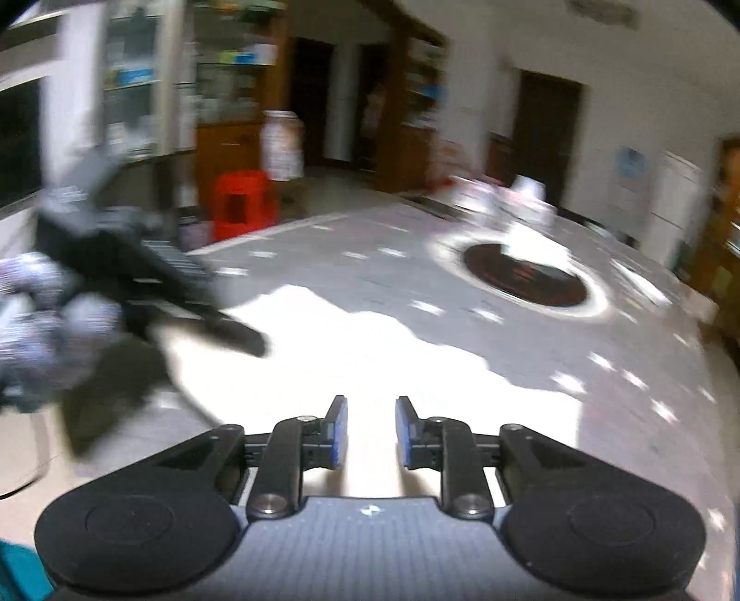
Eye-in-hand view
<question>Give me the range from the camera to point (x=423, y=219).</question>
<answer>Roughly 66.9 centimeters.</answer>
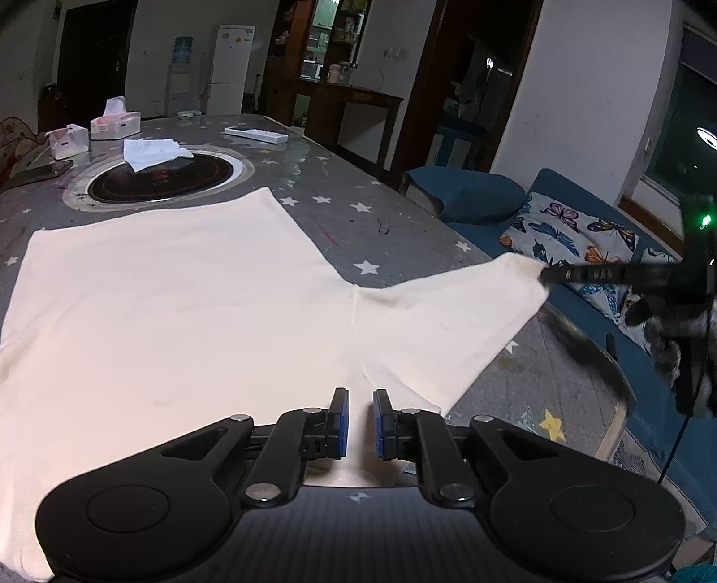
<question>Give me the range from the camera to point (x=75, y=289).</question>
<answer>Roughly 18.4 centimeters.</answer>
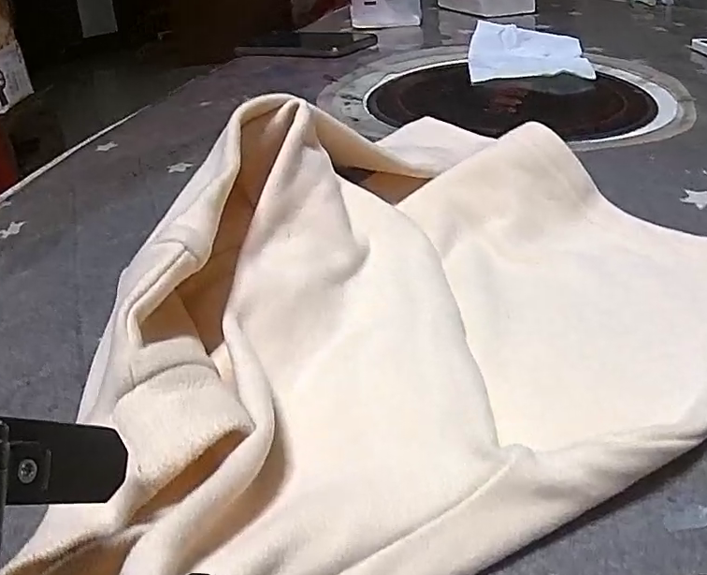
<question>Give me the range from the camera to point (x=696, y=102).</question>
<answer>Roughly 51.7 centimeters.</answer>
